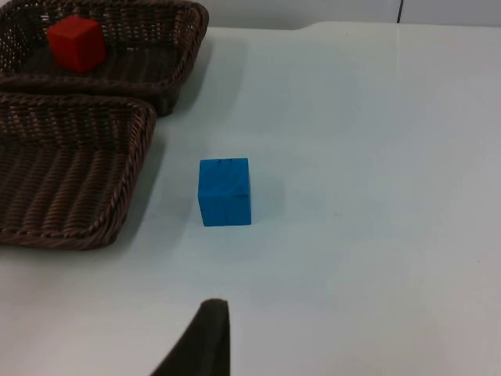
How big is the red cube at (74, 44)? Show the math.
Actual size ~ 7.0 cm
Opposite edges: (54, 55), (101, 31)
Apparent size = sqrt((101 - 54)**2 + (55 - 31)**2) = 53 px
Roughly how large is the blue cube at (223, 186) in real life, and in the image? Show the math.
Actual size ~ 6.6 cm
Opposite edges: (222, 159), (225, 224)
Apparent size = sqrt((225 - 222)**2 + (224 - 159)**2) = 65 px
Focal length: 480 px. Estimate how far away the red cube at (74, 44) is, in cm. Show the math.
Distance = focal length * actual size / apparent size = 480 * 7.0 / 53 = 63.4 cm
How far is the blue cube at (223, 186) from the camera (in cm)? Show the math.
Distance = focal length * actual size / apparent size = 480 * 6.6 / 65 = 48.7 cm
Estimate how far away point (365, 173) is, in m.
0.522
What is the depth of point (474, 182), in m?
0.506
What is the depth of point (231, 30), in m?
0.719
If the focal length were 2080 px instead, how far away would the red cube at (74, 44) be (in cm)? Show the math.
Distance = focal length * actual size / apparent size = 2080 * 7.0 / 53 = 274.7 cm
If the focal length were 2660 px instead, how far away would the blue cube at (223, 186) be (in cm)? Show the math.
Distance = focal length * actual size / apparent size = 2660 * 6.6 / 65 = 270.1 cm
